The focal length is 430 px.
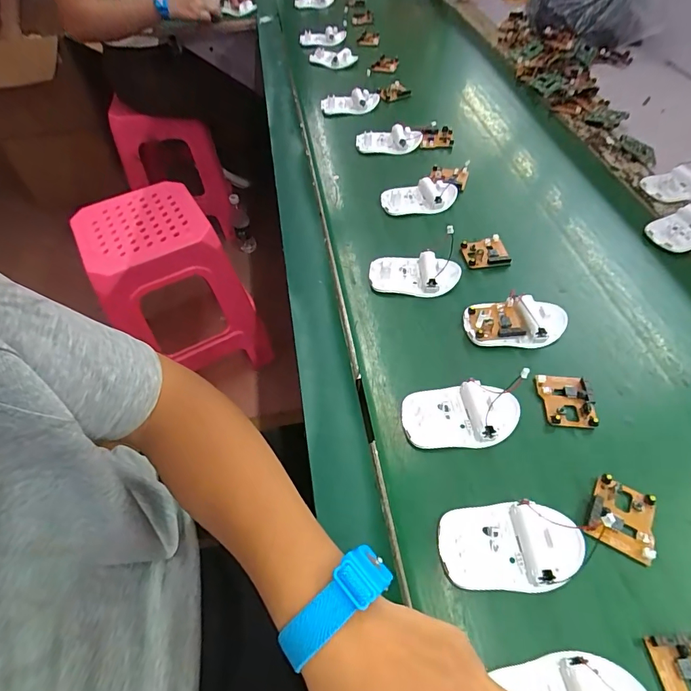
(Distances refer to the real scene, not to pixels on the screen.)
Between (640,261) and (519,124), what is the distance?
378 mm

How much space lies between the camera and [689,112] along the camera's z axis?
0.735 meters

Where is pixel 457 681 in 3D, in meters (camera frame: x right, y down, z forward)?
(0.055, 0.164, 0.210)

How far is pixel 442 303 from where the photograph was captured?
1.525ft

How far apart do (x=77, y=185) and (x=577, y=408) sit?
77.66 inches

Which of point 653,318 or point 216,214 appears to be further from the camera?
point 216,214

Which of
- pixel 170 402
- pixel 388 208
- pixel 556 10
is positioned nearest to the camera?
pixel 170 402

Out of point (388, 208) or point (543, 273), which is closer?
point (543, 273)

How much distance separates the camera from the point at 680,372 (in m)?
0.408

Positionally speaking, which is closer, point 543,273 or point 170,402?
point 170,402

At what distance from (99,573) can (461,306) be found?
42.4 centimetres

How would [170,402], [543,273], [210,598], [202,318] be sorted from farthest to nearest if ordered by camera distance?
1. [202,318]
2. [543,273]
3. [210,598]
4. [170,402]

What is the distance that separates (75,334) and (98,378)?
0.032 meters

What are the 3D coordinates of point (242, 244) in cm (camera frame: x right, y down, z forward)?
(-40.3, -39.8, 170.0)

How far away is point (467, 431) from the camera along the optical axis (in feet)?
1.206

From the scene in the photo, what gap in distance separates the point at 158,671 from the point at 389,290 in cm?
41.5

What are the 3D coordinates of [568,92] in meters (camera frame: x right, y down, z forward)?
(0.377, -0.428, 0.731)

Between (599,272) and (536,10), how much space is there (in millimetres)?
781

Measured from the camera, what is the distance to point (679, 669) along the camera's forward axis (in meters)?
0.264

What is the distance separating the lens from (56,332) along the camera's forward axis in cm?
27.1

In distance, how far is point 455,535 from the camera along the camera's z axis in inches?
12.41

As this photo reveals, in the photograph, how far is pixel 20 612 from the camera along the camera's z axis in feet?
1.003

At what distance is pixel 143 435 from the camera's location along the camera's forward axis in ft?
1.077
